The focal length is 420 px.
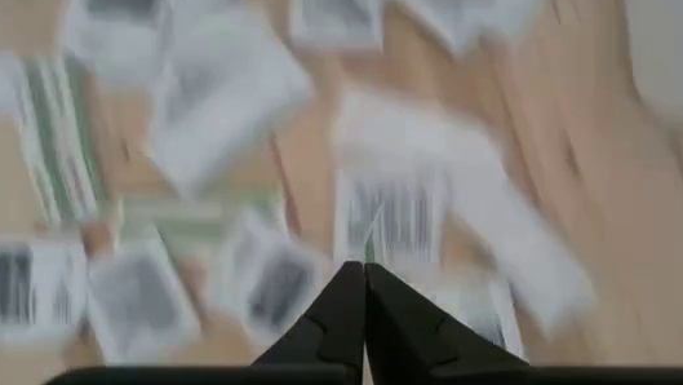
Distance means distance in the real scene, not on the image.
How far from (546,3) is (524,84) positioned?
0.150 feet

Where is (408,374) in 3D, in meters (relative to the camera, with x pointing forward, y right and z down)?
(0.067, 0.011, 0.029)

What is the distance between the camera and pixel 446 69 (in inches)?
8.70

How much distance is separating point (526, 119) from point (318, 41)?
0.114m

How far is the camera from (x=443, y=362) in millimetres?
60

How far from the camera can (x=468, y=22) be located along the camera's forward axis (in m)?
0.224

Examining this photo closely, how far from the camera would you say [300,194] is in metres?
0.213

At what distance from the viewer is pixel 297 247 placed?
21.0 centimetres

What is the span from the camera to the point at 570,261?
21.4 centimetres

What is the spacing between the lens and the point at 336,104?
0.218m

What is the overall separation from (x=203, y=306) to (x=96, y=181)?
83 millimetres

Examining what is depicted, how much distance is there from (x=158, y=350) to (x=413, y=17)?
212 millimetres

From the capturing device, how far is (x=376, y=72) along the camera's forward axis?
220 mm

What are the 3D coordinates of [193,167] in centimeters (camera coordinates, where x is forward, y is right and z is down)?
(21.2, -7.5, -1.3)

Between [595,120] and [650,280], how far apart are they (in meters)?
0.086

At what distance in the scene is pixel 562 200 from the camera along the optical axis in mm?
217

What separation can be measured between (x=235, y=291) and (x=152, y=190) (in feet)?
0.214

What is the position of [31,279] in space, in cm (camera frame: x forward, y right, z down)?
(20.4, -15.3, 4.3)
